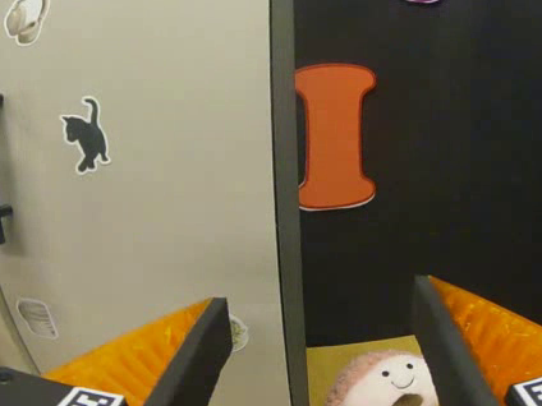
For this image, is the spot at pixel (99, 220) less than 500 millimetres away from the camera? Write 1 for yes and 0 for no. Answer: 1
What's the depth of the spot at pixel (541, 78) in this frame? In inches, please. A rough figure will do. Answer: 29
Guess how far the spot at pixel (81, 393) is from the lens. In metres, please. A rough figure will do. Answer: 0.08
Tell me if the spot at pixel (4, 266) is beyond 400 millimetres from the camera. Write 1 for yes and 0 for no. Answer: 0
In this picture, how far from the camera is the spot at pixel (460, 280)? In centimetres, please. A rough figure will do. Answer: 88
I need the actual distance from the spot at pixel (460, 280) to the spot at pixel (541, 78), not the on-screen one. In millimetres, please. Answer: 563
